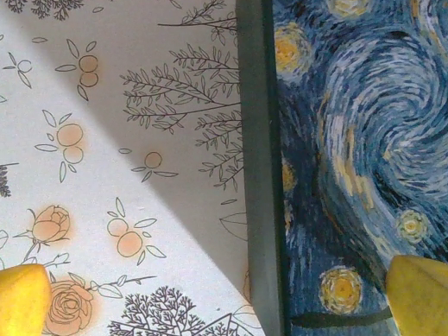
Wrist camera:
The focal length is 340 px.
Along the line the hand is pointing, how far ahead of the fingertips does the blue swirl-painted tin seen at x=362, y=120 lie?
2.3 centimetres.

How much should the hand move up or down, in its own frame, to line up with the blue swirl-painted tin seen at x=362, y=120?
Up: 3.8 centimetres.

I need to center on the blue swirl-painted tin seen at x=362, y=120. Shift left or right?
Right.

